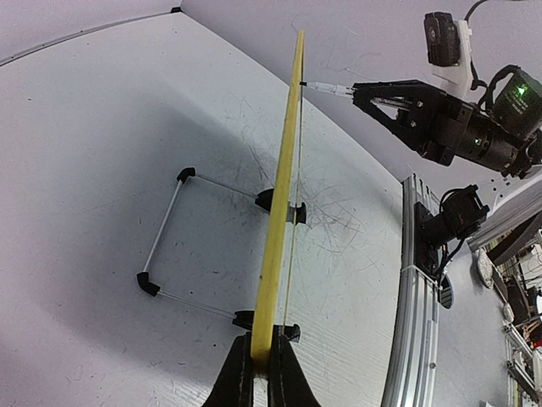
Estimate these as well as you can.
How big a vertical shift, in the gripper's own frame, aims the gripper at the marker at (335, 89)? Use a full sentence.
The up/down move of the end effector in its own frame that lines it up with the marker at (335, 89) is 0.071 meters up.

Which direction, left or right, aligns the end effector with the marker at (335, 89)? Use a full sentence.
The lateral correction needed for the marker at (335, 89) is to the right.

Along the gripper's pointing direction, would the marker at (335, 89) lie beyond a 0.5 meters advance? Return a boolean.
false

